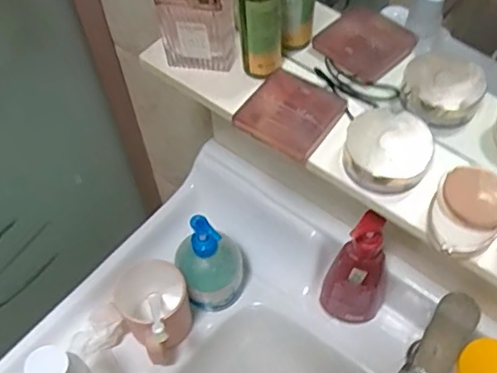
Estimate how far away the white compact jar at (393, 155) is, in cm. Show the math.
Endpoints: (342, 151), (434, 150)
Real size ≈ 8.1 cm
Size in the image = √((434 − 342)² + (151 − 150)²) = 92 px
Focal length ≈ 560 px
Depth = focal length × real size ÷ size in the image = 560 × 8.1 ÷ 92 = 49.3 cm
